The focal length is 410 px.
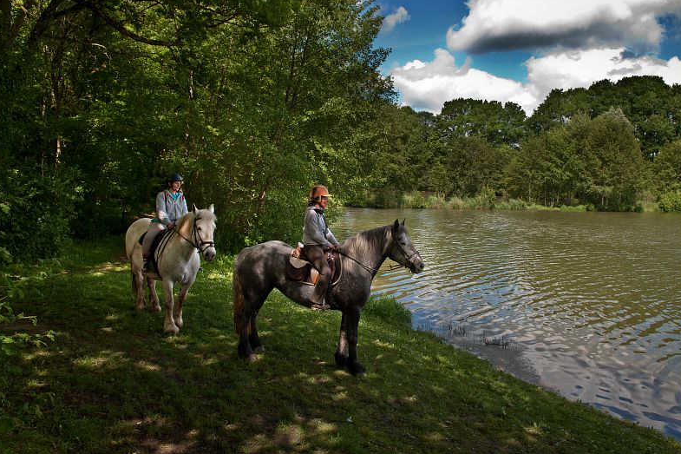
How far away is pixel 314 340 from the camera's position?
952 centimetres

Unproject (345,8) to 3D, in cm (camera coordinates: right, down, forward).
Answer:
(29, -1220, 2289)

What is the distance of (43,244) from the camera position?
13416mm

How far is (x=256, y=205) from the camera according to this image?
19.4m

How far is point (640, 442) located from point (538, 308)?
948 cm

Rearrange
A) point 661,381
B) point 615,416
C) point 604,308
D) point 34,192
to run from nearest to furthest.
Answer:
point 615,416
point 661,381
point 34,192
point 604,308

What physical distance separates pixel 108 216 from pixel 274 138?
8.56 meters

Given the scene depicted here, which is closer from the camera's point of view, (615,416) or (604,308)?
(615,416)

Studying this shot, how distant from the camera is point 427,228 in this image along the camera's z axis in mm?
42366

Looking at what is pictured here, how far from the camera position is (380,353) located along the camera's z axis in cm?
950

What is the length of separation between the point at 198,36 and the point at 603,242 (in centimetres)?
3425

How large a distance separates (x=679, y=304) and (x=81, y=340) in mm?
20848

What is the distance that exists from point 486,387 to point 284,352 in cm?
441

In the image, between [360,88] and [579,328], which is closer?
[579,328]

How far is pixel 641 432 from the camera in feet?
25.4

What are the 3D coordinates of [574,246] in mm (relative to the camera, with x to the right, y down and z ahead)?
(17828, 1514, 31184)

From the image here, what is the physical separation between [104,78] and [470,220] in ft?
143

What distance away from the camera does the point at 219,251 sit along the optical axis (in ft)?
62.8

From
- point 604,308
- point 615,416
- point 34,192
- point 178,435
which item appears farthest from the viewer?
point 604,308

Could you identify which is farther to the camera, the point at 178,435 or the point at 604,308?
the point at 604,308

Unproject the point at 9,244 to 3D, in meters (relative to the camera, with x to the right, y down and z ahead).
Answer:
(-9.98, 0.52, 12.35)

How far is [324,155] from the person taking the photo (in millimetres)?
23473

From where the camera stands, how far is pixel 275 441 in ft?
18.0
